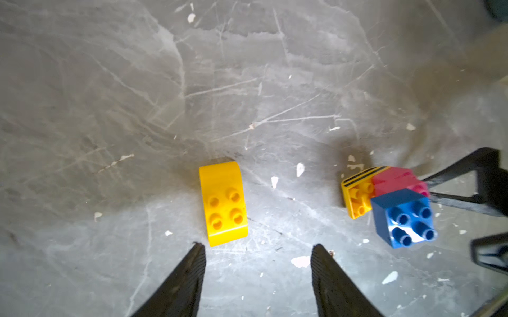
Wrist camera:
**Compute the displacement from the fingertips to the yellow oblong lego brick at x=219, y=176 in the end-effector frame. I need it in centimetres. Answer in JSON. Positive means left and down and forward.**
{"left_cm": 2.8, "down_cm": -1.0, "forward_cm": 5.5}

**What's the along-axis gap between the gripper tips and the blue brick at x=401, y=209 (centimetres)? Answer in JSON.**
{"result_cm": 3.6}

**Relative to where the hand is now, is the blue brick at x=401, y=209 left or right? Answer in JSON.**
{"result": "right"}

